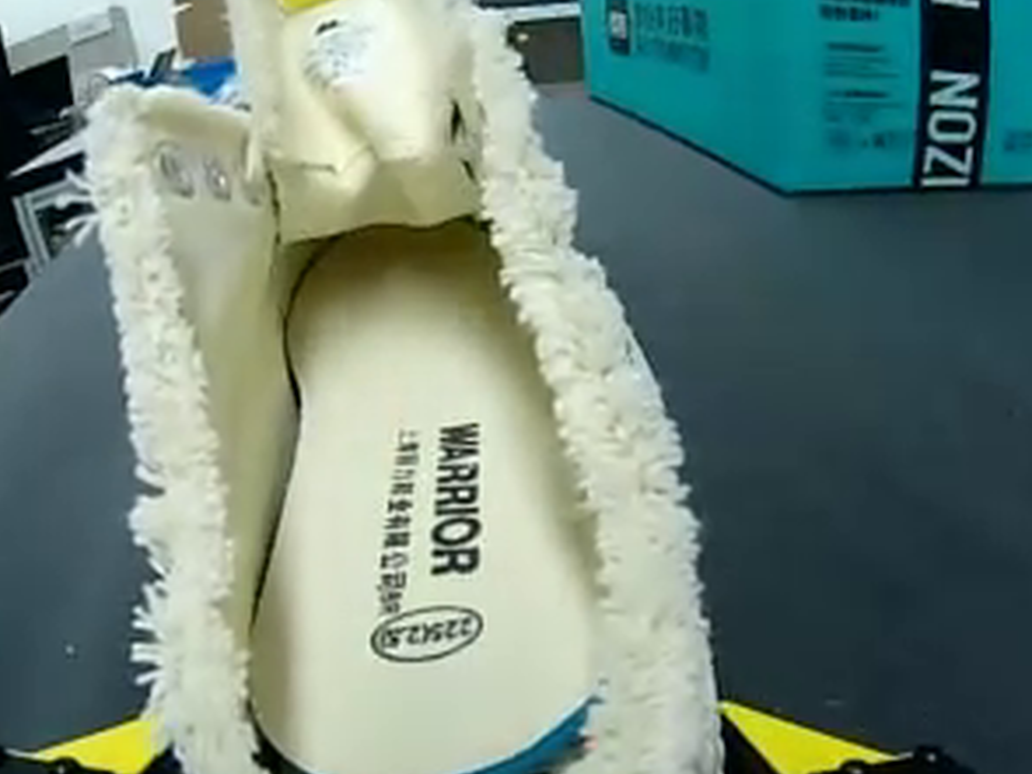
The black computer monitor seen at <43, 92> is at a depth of 2295 millimeters.
